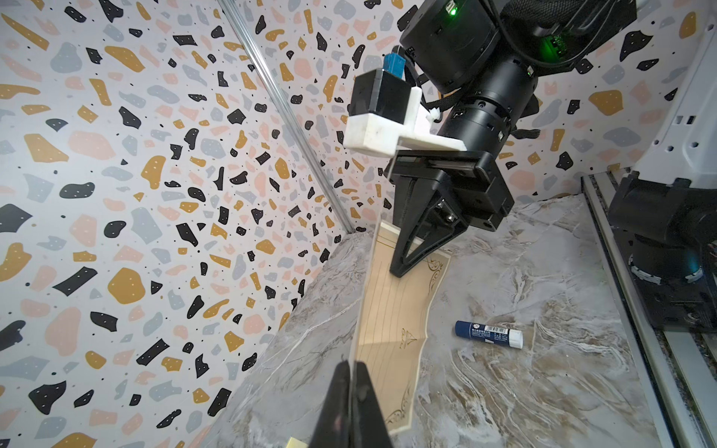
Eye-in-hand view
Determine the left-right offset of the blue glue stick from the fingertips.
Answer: 228 millimeters to the right.
